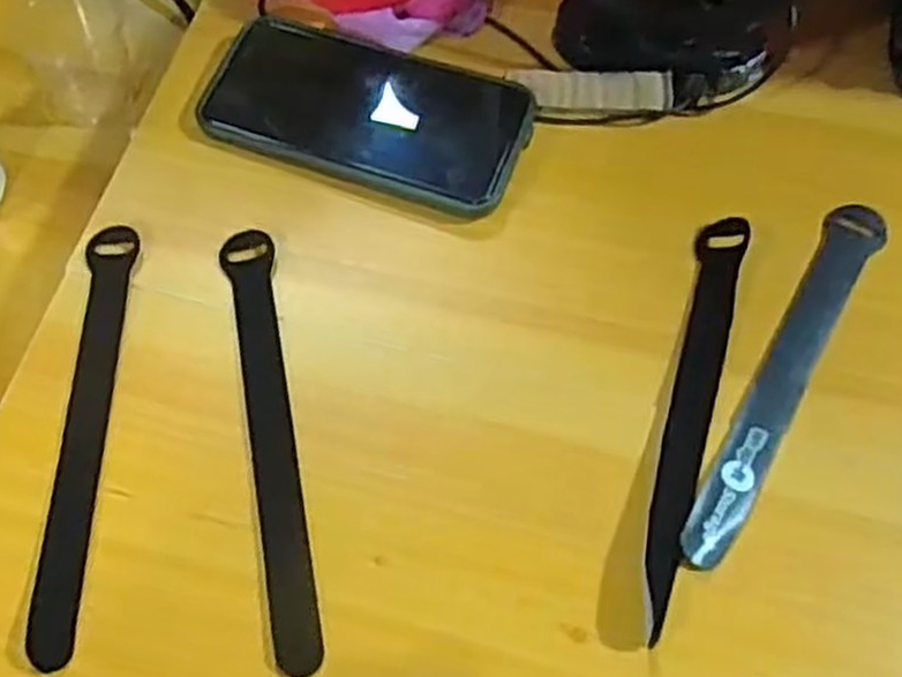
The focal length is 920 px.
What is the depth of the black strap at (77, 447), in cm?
39.5
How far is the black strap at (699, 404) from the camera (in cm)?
38.5
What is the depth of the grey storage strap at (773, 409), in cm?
40.0
